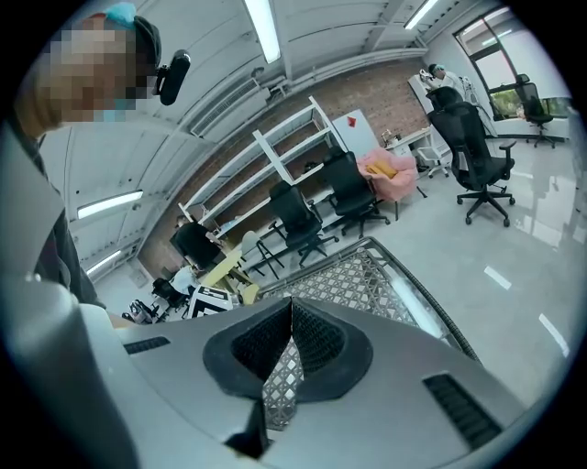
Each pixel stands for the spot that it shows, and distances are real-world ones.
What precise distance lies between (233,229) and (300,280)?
8.970ft

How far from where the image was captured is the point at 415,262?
95.1 cm

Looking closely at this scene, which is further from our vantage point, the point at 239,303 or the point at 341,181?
the point at 341,181

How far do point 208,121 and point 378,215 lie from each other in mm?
2906

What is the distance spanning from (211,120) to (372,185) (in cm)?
249.6

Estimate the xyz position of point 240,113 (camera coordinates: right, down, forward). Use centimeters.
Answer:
(-90.6, -197.4, 180.8)

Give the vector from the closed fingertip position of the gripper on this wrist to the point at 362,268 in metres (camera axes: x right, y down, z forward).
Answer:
(0.246, 0.079, 0.350)

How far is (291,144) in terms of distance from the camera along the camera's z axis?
234.2 centimetres

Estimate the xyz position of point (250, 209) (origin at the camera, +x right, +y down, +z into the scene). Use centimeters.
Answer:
(-93.1, -46.8, 281.7)

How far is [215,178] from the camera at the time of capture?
2.007 metres

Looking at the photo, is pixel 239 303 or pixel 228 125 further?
pixel 228 125

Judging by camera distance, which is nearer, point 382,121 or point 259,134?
point 259,134

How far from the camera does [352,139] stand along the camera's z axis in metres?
1.776

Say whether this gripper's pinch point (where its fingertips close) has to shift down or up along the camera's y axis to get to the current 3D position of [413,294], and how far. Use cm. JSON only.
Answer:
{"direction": "down", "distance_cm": 10.9}

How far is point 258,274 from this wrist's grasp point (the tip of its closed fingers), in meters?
2.494

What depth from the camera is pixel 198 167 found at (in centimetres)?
250.9

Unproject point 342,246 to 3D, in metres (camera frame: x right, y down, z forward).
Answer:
(0.599, 0.194, 1.705)

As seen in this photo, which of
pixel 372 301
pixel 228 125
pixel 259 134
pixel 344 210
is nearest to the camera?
pixel 372 301

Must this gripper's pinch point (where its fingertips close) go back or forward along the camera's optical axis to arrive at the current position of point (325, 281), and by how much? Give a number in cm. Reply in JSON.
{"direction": "forward", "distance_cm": 41.3}

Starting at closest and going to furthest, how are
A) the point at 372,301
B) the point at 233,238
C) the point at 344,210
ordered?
the point at 372,301, the point at 344,210, the point at 233,238

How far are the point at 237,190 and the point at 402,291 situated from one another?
7.558ft

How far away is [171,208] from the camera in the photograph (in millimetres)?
2901

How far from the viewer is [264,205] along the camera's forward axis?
8.995 feet

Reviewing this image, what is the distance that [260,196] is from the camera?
2.717m

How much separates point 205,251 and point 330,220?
1.978 m

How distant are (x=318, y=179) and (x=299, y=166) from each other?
17.44 inches

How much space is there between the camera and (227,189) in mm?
2702
